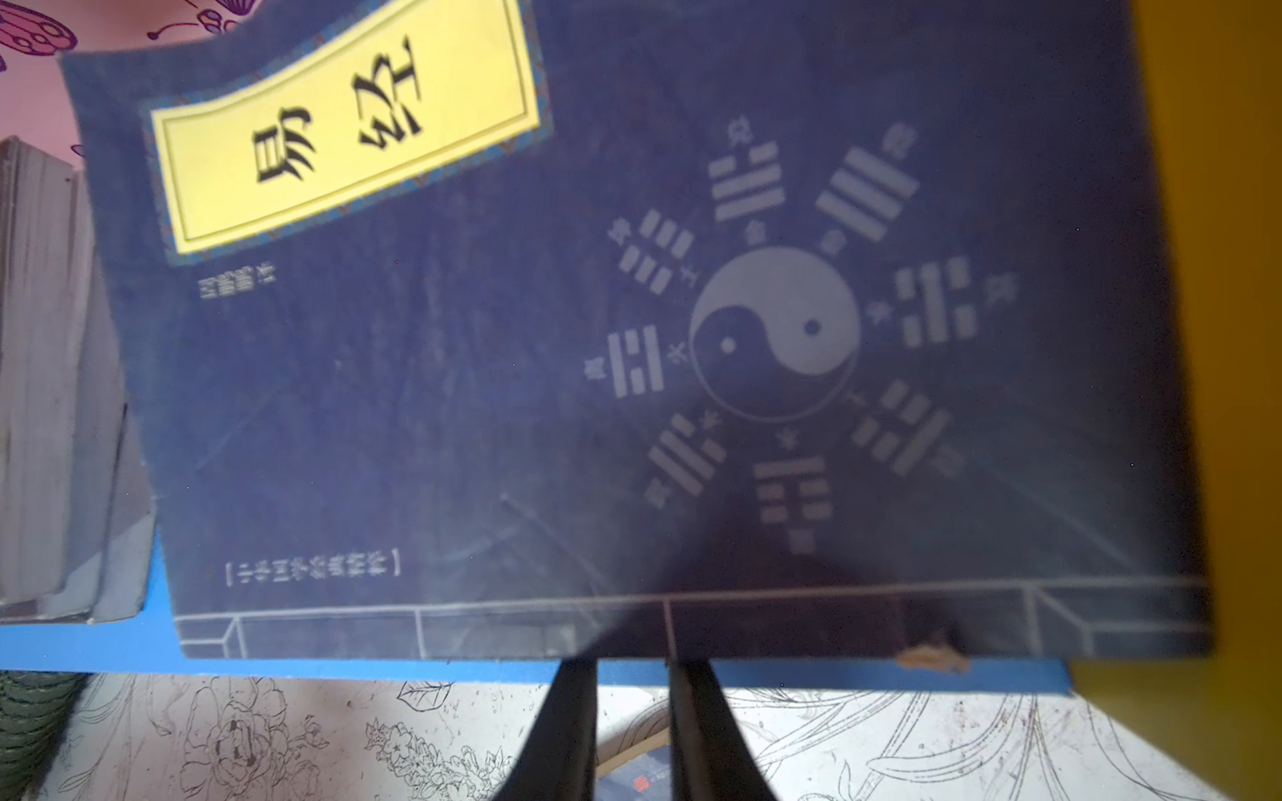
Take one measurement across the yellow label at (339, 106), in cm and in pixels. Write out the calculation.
Physical span ≈ 3.0 cm
Endpoints: (317, 49), (372, 192)
Apparent span = √((372 − 317)² + (192 − 49)²) = 153 px
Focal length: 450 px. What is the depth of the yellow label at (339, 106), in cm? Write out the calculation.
Distance from the camera = focal length × physical span / apparent span = 450 × 3.0 / 153 = 8.8 cm
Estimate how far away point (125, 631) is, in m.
0.17
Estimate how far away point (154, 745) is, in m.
0.34
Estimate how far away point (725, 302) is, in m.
0.07
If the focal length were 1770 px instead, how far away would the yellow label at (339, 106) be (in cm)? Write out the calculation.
Distance from the camera = focal length × physical span / apparent span = 1770 × 3.0 / 153 = 34.7 cm
